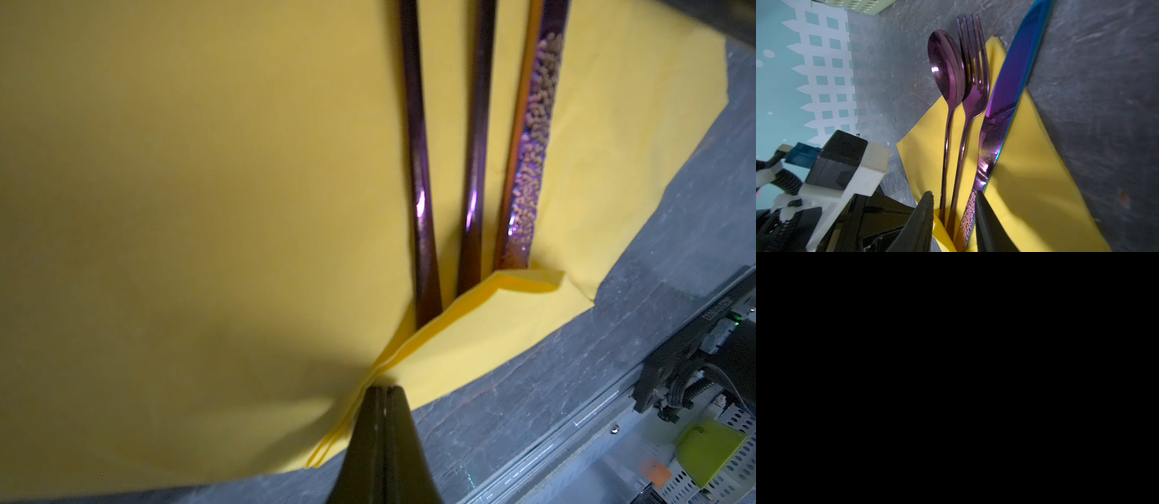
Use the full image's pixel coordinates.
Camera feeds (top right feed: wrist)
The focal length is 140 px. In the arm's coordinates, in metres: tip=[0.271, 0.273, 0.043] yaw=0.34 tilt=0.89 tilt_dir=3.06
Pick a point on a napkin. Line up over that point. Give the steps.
Napkin: pixel (1028, 174)
Where the gripper would land: (977, 184)
Error right in the picture: about 0.036 m
Error up in the picture: about 0.021 m
Picture right, in the arm's axes = (cos(yaw), sin(yaw)) = (cos(0.34), sin(0.34)) = (0.943, 0.333)
Picture up, in the arm's axes = (-sin(yaw), cos(yaw)) = (-0.333, 0.943)
Move = error right * picture right + error up * picture up = 0.036 * (0.943, 0.333) + 0.021 * (-0.333, 0.943) = (0.027, 0.032) m
Goal = tip + move = (0.271, 0.273) + (0.027, 0.032) = (0.298, 0.305) m
Distance to move = sqrt(0.027^2 + 0.032^2) = 0.042 m
Lined up before the move (within 0.02 m)? 0.042 >= 0.02, so no
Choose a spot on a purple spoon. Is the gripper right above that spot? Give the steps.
Purple spoon: pixel (947, 69)
Where the gripper would land: (977, 184)
Error right in the picture: about -0.019 m
Error up in the picture: about 0.083 m
Picture right, in the arm's axes = (cos(yaw), sin(yaw)) = (cos(0.34), sin(0.34)) = (0.943, 0.333)
Picture up, in the arm's axes = (-sin(yaw), cos(yaw)) = (-0.333, 0.943)
Move = error right * picture right + error up * picture up = -0.019 * (0.943, 0.333) + 0.083 * (-0.333, 0.943) = (-0.046, 0.072) m
Goal = tip + move = (0.271, 0.273) + (-0.046, 0.072) = (0.225, 0.345) m
Distance to move = sqrt((-0.046)^2 + 0.072^2) = 0.085 m
Lined up (within 0.02 m)? 0.085 >= 0.02, so no
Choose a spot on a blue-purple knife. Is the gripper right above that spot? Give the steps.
Blue-purple knife: pixel (1013, 76)
Where the gripper would land: (977, 184)
Error right in the picture: about 0.025 m
Error up in the picture: about 0.076 m
Picture right, in the arm's axes = (cos(yaw), sin(yaw)) = (cos(0.34), sin(0.34)) = (0.943, 0.333)
Picture up, in the arm's axes = (-sin(yaw), cos(yaw)) = (-0.333, 0.943)
Move = error right * picture right + error up * picture up = 0.025 * (0.943, 0.333) + 0.076 * (-0.333, 0.943) = (-0.002, 0.080) m
Goal = tip + move = (0.271, 0.273) + (-0.002, 0.080) = (0.269, 0.353) m
Distance to move = sqrt((-0.002)^2 + 0.080^2) = 0.080 m
Lined up (within 0.02 m)? 0.080 >= 0.02, so no
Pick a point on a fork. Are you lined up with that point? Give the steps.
Fork: pixel (973, 65)
Where the gripper would land: (977, 184)
Error right in the picture: about -0.006 m
Error up in the picture: about 0.086 m
Picture right, in the arm's axes = (cos(yaw), sin(yaw)) = (cos(0.34), sin(0.34)) = (0.943, 0.333)
Picture up, in the arm's axes = (-sin(yaw), cos(yaw)) = (-0.333, 0.943)
Move = error right * picture right + error up * picture up = -0.006 * (0.943, 0.333) + 0.086 * (-0.333, 0.943) = (-0.034, 0.079) m
Goal = tip + move = (0.271, 0.273) + (-0.034, 0.079) = (0.237, 0.352) m
Distance to move = sqrt((-0.034)^2 + 0.079^2) = 0.086 m
Lined up (within 0.02 m)? 0.086 >= 0.02, so no
